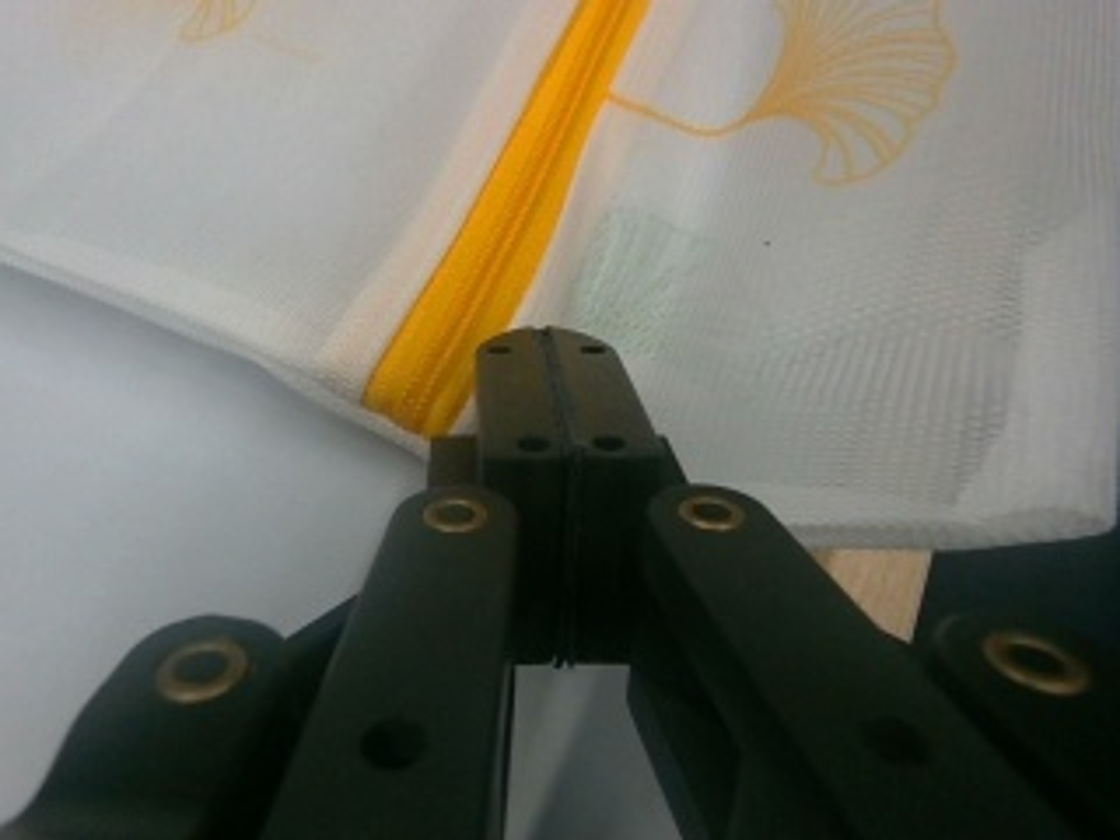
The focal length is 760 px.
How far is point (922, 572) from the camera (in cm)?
9.1
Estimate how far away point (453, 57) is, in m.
0.140
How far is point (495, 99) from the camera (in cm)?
13.5
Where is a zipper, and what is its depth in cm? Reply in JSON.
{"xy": [502, 225], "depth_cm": 12.3}
